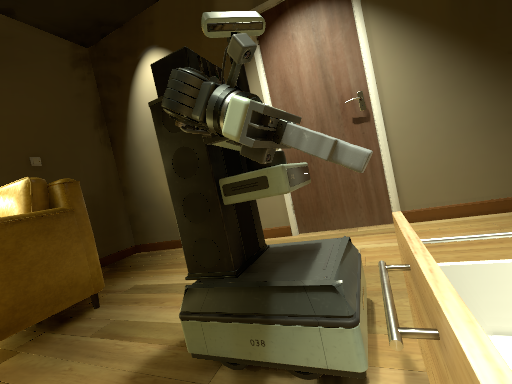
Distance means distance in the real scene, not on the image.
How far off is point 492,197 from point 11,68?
13.553 feet

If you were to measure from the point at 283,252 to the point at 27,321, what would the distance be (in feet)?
4.258

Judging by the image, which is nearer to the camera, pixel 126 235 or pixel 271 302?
pixel 271 302

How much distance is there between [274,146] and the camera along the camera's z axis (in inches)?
12.25

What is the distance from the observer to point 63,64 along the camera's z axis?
2.755m

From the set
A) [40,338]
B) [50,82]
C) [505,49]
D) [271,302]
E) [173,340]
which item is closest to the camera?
[271,302]

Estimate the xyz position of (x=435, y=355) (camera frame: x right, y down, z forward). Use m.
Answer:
(0.210, 0.192, 0.291)

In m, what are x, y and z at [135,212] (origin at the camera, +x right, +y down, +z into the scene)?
(-1.497, 0.255, 3.084)

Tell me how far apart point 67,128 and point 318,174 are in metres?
2.676

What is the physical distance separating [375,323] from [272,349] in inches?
15.81

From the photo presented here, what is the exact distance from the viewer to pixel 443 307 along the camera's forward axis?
199 mm

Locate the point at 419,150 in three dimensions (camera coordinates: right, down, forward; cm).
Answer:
(120.9, -30.7, 183.5)

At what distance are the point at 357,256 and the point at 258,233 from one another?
1.291 feet

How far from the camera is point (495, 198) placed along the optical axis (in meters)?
1.698

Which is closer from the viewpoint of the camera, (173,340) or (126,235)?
(173,340)

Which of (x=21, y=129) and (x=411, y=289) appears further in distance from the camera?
(x=21, y=129)

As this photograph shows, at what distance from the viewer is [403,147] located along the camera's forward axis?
1.873m

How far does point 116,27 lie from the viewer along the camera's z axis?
2.809 meters

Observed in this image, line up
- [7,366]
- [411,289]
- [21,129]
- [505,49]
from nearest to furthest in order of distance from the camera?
[411,289]
[7,366]
[505,49]
[21,129]

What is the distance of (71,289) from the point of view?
139.3 centimetres

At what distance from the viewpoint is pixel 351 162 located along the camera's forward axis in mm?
261

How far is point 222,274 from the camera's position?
842 mm

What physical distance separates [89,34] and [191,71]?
136.90 inches
